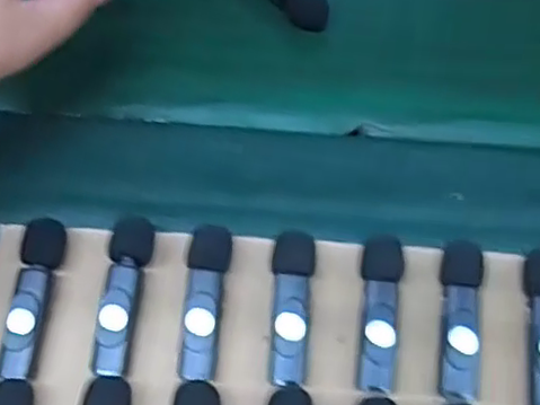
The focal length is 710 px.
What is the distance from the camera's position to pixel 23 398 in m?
0.289

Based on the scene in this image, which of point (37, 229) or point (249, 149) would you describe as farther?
point (249, 149)

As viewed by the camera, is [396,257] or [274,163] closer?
[396,257]

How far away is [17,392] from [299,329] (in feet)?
0.380

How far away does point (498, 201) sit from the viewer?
33.3 centimetres

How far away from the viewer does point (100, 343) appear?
29.3cm

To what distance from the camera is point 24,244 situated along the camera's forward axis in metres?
0.309

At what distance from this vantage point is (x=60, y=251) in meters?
0.314

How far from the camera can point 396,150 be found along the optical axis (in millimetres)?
351

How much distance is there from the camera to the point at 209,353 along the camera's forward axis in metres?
0.294

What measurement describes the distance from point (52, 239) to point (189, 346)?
79 mm

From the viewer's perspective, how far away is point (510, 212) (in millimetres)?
330

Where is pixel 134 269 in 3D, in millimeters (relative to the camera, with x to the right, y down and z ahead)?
(-58, 29, 307)

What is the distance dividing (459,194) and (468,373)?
0.290ft

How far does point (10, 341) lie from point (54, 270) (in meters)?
0.035

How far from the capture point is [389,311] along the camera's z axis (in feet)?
0.964

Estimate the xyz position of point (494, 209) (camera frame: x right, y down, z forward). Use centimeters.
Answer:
(10.5, 0.3, 33.2)

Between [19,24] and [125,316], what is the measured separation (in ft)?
0.414

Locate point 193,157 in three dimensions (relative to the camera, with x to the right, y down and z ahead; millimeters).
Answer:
(-38, -22, 348)

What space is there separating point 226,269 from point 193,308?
24mm

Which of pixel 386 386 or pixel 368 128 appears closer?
pixel 386 386
